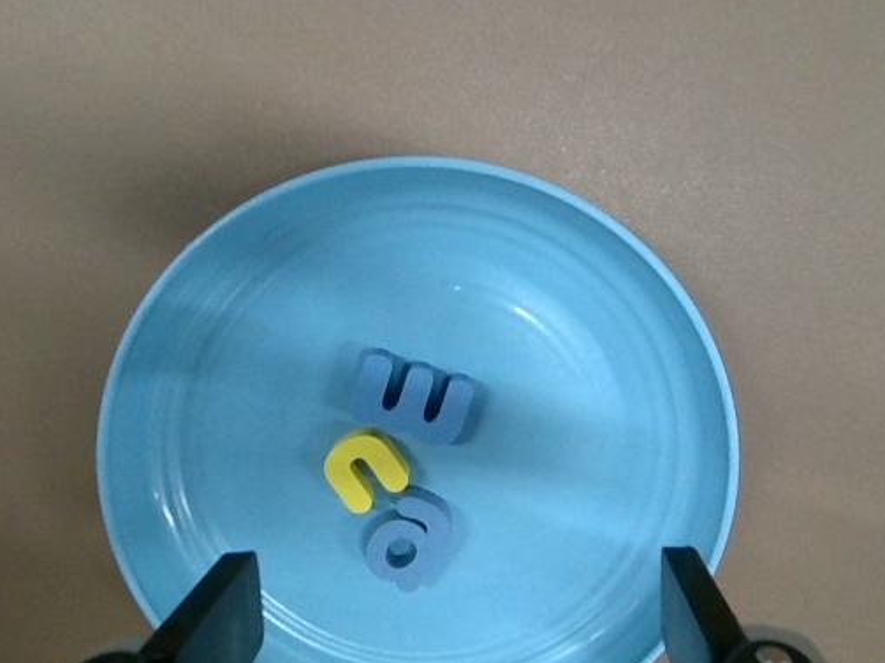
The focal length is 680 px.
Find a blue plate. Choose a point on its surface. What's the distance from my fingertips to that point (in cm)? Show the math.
Where the fingertips would meet: pixel (462, 558), depth ≈ 16.4 cm
Blue plate: pixel (470, 268), depth ≈ 21.5 cm
Forward = object depth - fingertip depth = 21.5 - 16.4 = 5.1 cm
Right of the fingertips ≈ -0.1 cm
Down from the fingertips ≈ -7.3 cm
Straight-line distance = √(forward² + right² + down²) = √(5.1² + (-0.1)² + (-7.3)²) = 8.9 cm
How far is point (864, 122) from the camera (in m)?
0.220
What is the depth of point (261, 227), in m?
0.197
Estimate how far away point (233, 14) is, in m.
0.205
